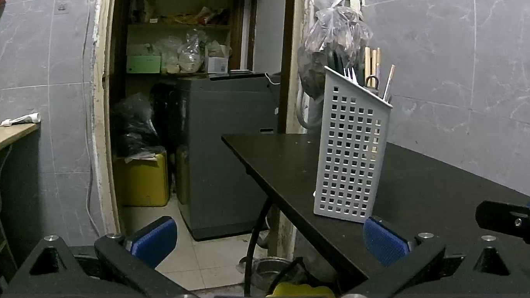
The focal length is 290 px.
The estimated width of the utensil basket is 0.076 m.
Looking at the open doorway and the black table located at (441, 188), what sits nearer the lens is the black table.
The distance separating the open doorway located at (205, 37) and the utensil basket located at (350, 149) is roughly 2.097 m.
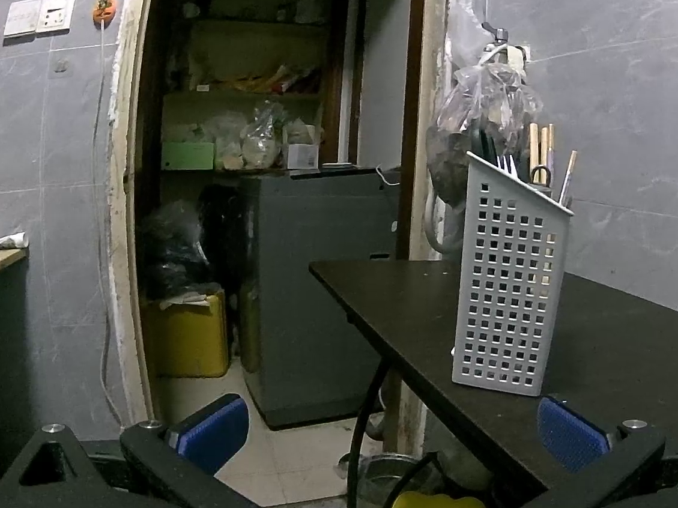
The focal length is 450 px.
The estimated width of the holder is 0.075 m.
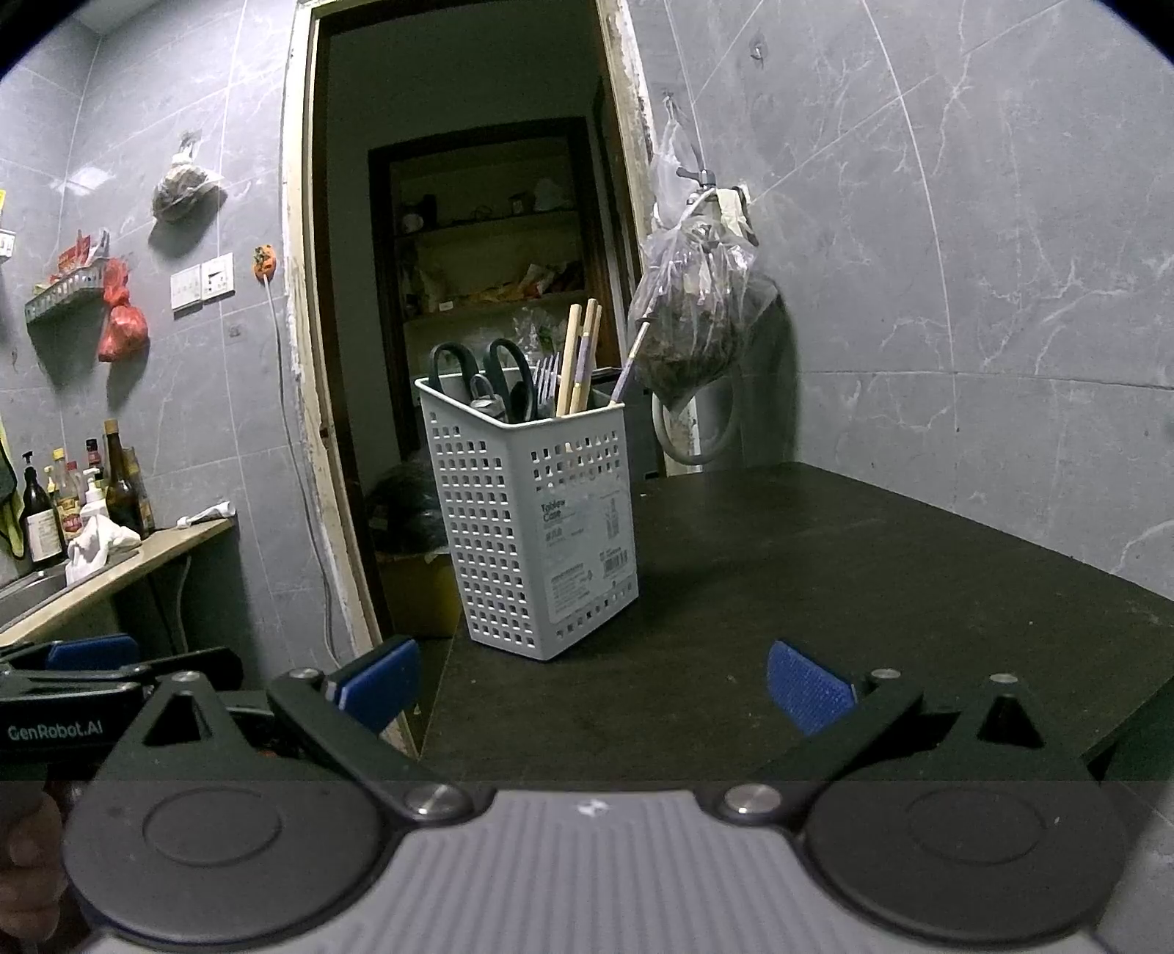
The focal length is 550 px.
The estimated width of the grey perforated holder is 0.130 m.
